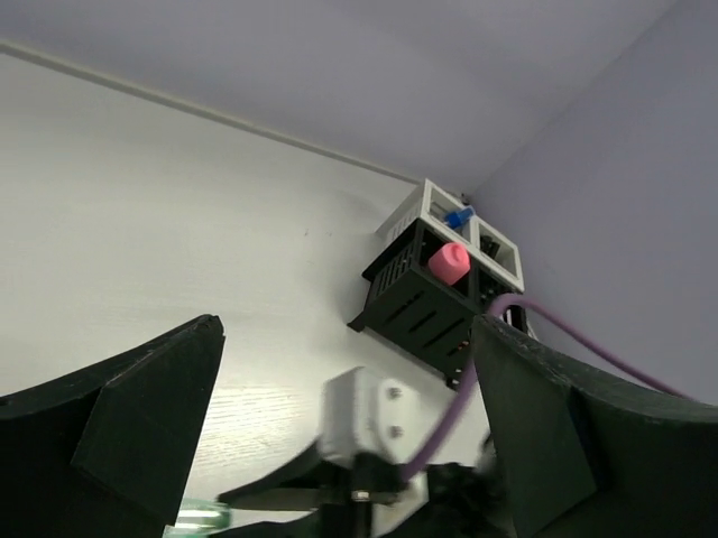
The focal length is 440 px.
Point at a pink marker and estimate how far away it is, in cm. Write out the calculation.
Pixel: (450, 263)
Endpoints: (436, 276), (466, 250)
Span in pixels = √((466 − 436)² + (276 − 250)²) = 40 px
Actual span ≈ 4.6 cm
Depth = focal length × actual span ÷ span in pixels = 440 × 4.6 ÷ 40 = 50.6 cm
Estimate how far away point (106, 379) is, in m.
0.09
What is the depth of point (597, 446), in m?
0.07
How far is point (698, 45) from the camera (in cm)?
71.6
